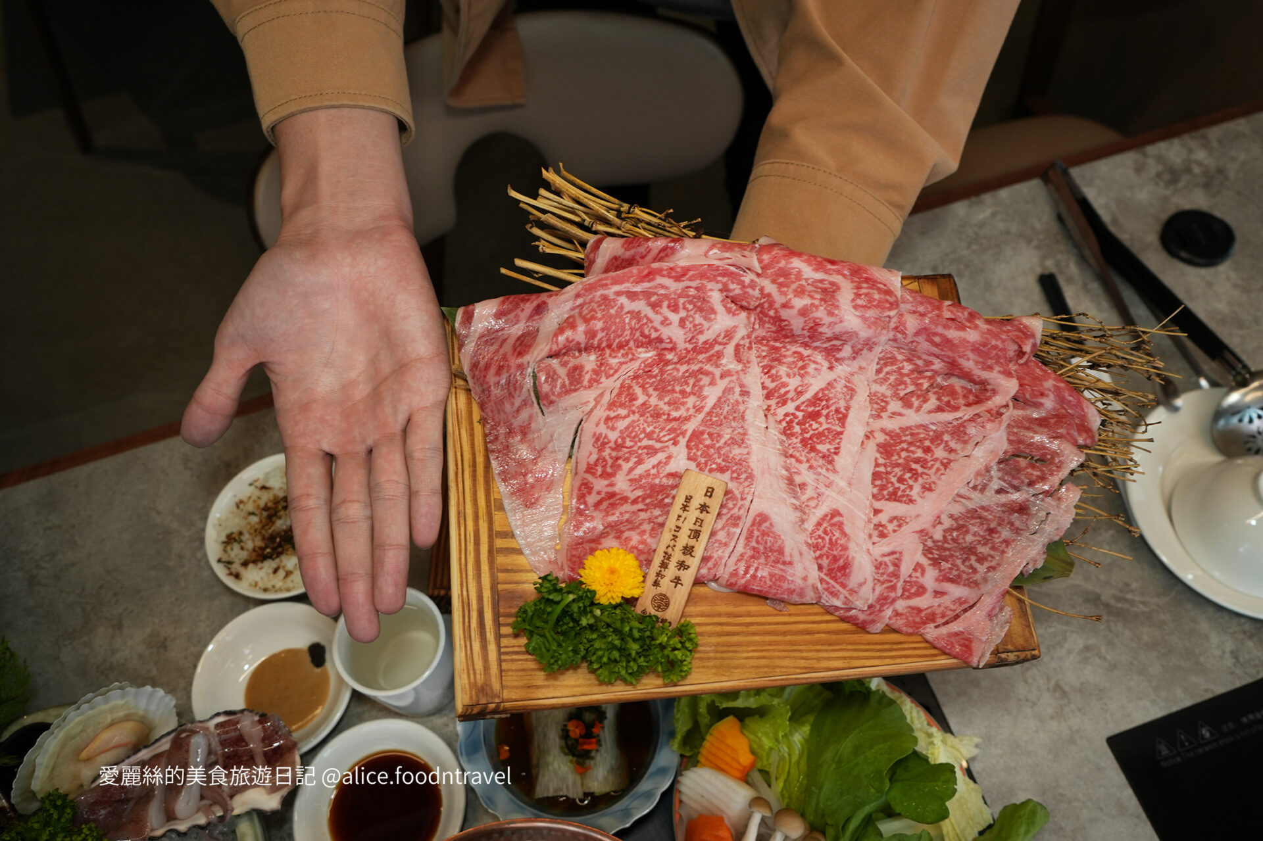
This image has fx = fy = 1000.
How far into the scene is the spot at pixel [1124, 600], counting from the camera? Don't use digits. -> Twenty-nine inches
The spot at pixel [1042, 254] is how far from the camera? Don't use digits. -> Thirty-four inches
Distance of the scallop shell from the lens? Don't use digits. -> Twenty-five inches
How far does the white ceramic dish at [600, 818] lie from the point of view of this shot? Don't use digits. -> Twenty-four inches
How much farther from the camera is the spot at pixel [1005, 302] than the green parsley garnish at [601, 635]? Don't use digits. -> Ten inches
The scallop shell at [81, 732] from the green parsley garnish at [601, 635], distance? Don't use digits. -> Thirteen inches
